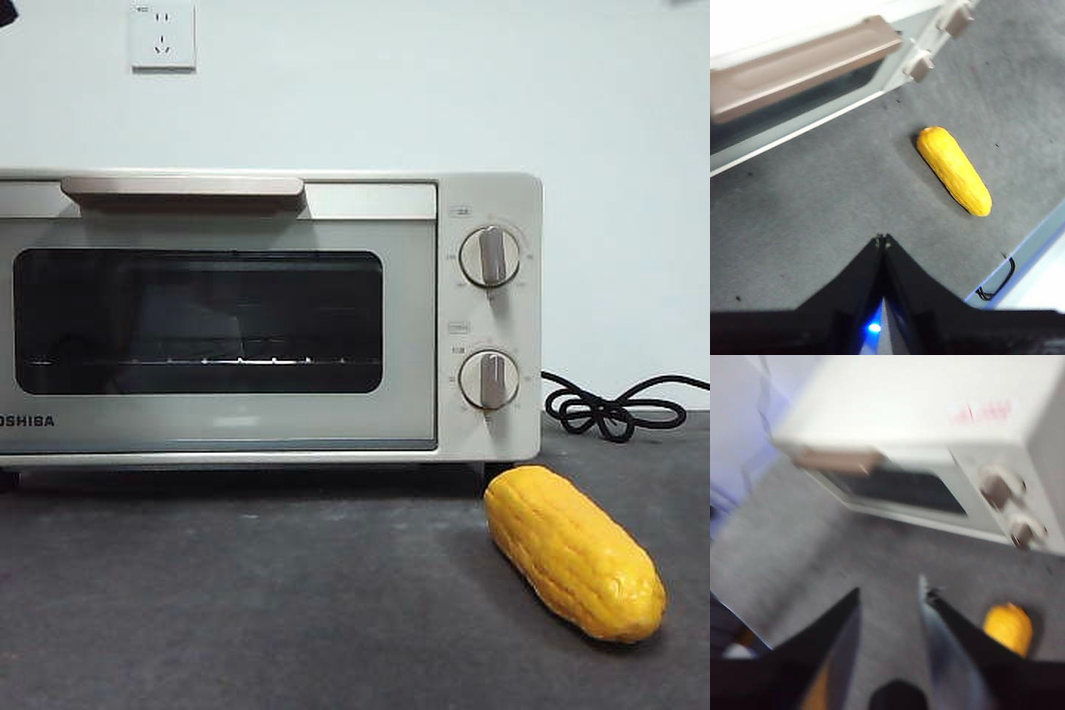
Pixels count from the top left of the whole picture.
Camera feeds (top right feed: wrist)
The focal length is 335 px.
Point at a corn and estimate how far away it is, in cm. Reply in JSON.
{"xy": [953, 171], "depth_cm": 41.6}
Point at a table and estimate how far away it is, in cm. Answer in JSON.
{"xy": [825, 199], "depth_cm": 37.6}
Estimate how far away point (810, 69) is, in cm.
19.7
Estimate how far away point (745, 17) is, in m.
0.181
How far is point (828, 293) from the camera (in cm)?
8.6
